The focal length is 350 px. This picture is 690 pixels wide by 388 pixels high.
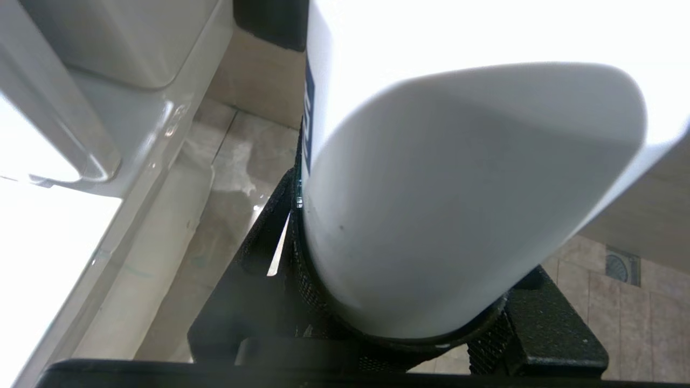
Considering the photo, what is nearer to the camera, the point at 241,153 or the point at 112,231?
the point at 112,231

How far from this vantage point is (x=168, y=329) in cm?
58.3

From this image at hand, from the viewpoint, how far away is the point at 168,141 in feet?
0.95

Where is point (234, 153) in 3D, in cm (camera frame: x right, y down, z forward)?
(-23.0, -8.3, 69.5)

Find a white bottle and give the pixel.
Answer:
[463, 205]

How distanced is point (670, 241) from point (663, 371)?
273mm

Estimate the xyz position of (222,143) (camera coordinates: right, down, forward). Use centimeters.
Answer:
(-25.5, -10.3, 69.4)

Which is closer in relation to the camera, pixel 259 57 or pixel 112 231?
pixel 112 231

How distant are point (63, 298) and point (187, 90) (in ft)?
0.61

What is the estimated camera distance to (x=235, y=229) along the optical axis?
2.132 ft

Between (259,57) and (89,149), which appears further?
(259,57)

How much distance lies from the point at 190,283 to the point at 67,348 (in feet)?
1.21

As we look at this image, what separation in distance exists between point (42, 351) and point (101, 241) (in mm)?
78

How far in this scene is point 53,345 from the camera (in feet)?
0.76

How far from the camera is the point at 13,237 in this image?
0.24 m

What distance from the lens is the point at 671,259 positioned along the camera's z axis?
0.80m

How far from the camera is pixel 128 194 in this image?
26.9cm

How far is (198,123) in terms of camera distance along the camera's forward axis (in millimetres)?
695
